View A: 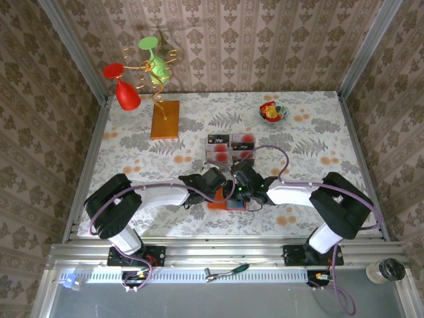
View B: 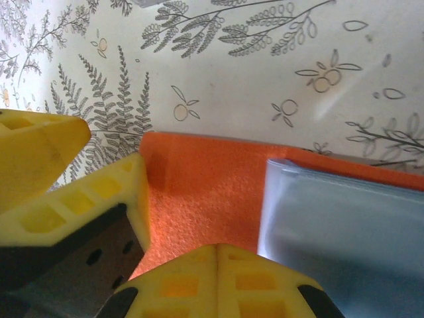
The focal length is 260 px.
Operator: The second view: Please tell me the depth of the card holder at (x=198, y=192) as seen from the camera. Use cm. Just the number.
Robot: 11.5
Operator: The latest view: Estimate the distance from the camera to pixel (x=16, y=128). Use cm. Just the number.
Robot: 12.2
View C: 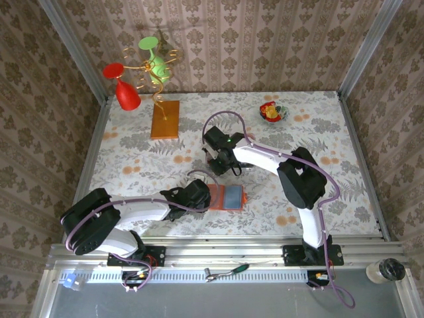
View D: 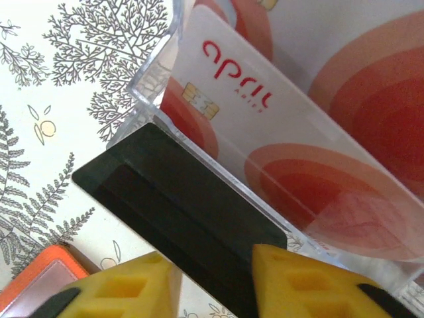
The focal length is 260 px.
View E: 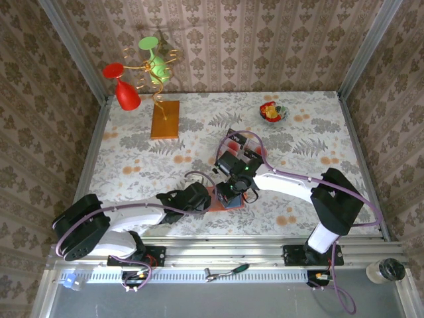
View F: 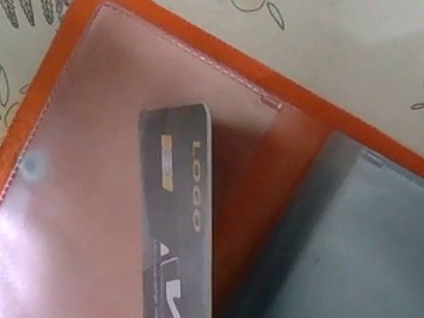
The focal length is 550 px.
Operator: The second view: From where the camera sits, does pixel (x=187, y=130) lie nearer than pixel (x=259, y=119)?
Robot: No
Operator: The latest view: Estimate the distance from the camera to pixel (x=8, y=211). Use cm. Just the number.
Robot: 15.0
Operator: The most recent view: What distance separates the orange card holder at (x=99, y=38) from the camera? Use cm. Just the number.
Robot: 14.0
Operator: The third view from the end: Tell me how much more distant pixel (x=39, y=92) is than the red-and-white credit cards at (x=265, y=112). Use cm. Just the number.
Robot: 5.8
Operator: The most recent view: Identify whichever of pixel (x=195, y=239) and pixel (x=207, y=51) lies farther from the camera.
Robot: pixel (x=207, y=51)
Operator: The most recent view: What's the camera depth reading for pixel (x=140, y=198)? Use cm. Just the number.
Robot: 13.9
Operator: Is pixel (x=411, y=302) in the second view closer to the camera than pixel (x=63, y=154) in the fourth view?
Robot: Yes
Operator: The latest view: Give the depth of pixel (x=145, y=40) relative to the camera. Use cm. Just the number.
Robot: 13.8
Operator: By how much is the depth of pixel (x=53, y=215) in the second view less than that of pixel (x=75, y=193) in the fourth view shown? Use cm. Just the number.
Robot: 4.4
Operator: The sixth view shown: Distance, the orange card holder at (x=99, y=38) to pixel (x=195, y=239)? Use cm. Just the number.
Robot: 6.6
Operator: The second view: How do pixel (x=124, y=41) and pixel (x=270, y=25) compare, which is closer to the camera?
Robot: pixel (x=270, y=25)
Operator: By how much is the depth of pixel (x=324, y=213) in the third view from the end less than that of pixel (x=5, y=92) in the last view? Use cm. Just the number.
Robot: 6.8
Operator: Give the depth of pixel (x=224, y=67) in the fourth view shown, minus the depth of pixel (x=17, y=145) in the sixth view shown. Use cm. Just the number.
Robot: -9.0
